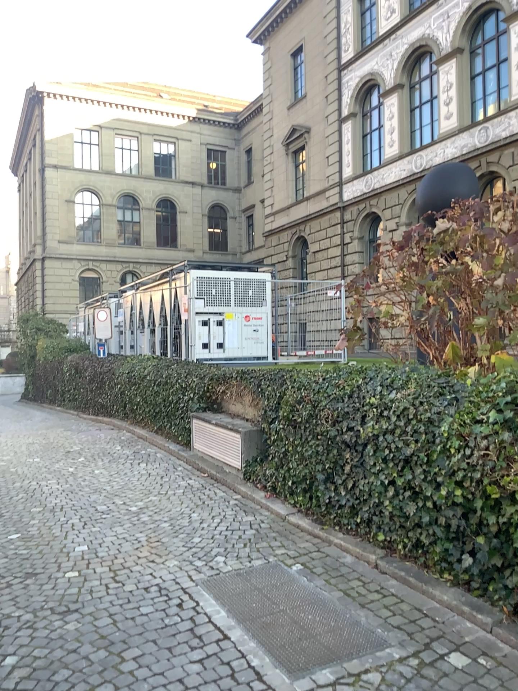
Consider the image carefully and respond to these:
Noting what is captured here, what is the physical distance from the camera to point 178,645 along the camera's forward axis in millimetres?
3105

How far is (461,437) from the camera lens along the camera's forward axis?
356 cm

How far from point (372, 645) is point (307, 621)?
0.41 m

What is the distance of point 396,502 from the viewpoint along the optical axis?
4086 mm

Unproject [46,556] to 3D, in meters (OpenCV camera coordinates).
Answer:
(-1.62, 1.66, 4.37)

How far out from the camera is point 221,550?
4398 millimetres

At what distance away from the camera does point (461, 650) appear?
2.96 m

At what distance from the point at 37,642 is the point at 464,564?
2524 millimetres

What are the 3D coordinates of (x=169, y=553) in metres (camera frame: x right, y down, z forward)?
(-0.67, 1.64, 4.37)

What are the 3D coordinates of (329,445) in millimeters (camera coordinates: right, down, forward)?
(614, 926, 4934)

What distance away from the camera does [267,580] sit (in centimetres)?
384

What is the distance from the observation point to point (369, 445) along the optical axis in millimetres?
4445

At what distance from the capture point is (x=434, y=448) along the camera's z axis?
3.76 m

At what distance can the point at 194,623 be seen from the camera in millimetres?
3326
